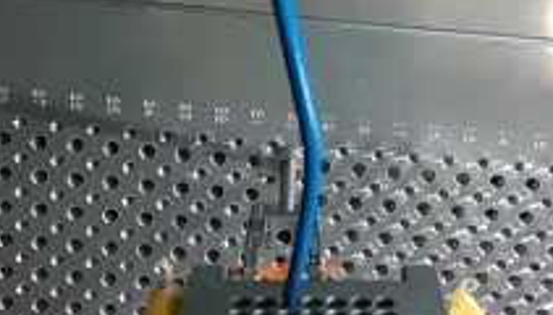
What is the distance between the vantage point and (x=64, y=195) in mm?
455

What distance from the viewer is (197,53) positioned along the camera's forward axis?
0.433 m

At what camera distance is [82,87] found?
1.441 ft

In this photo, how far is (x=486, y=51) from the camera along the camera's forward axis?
429mm

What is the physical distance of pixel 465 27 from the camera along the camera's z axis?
42.6 centimetres

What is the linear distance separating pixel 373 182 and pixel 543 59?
4.50 inches

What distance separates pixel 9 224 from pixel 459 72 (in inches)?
10.62

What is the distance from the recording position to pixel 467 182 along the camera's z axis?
17.66 inches

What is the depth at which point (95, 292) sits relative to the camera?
473 mm

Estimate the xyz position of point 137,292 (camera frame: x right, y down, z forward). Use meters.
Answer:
(-0.083, 0.080, 0.469)

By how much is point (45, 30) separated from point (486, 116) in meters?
0.244

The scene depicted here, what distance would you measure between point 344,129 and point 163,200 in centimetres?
11.2

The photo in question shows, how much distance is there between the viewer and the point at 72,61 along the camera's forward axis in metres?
0.436

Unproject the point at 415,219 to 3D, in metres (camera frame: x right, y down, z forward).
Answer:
(0.081, 0.036, 0.454)

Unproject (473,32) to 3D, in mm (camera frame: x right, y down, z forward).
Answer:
(106, -67, 428)

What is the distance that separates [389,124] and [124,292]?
0.608ft

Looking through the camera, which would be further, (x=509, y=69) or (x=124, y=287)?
(x=124, y=287)

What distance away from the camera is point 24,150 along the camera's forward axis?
449mm

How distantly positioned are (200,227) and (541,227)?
0.651 ft
